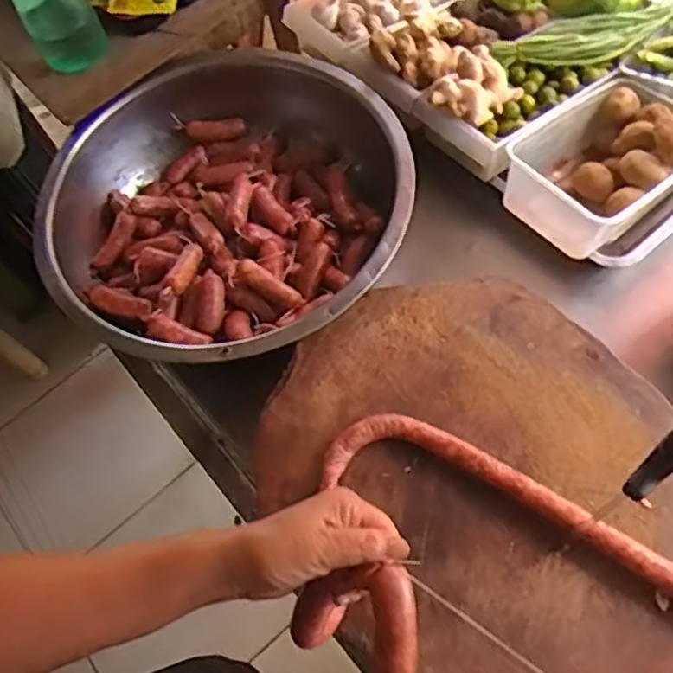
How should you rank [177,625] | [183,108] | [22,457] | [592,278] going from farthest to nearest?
[22,457], [177,625], [183,108], [592,278]

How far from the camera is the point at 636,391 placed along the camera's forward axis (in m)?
0.687

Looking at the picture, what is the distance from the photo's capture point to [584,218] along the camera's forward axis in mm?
748

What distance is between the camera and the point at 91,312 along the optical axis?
754 millimetres

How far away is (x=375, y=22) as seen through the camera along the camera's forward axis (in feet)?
2.987

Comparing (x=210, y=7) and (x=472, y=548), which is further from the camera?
(x=210, y=7)

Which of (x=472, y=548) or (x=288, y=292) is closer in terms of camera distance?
(x=472, y=548)

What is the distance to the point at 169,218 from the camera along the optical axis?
0.876 m

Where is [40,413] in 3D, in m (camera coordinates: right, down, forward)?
(-0.680, 0.176, 1.582)

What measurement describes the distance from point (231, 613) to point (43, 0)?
1.021 metres

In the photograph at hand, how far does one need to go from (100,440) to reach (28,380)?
0.689 feet

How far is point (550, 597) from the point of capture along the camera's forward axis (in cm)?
60.5

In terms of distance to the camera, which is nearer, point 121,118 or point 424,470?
point 424,470

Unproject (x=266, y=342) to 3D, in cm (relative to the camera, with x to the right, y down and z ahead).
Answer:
(-7.3, 0.6, 72.1)

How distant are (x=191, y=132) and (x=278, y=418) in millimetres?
447

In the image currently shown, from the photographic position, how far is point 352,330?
29.13 inches

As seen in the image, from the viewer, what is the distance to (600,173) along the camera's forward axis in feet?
2.771

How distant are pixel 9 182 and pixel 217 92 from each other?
15.11 inches

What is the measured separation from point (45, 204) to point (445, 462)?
580 mm

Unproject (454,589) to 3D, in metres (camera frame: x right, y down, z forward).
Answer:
(0.106, 0.228, 0.622)

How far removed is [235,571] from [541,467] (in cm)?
34.6

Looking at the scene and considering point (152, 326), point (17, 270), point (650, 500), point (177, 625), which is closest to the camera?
point (650, 500)

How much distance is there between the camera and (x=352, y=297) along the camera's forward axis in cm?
73.8
